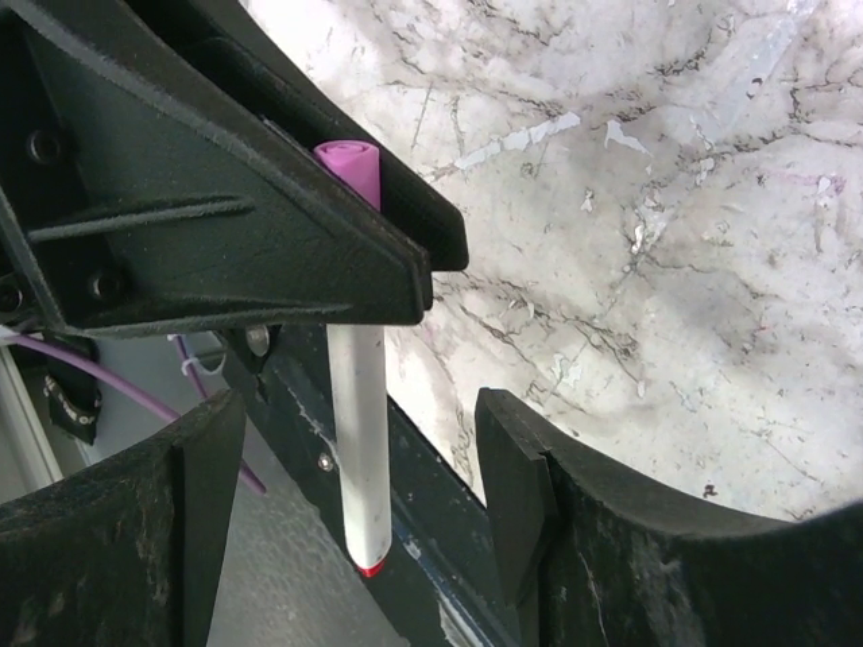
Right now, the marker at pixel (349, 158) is 66 millimeters from the gripper tips.
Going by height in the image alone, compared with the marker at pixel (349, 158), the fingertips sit lower.
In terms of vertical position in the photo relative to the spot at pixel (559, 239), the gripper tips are further down.
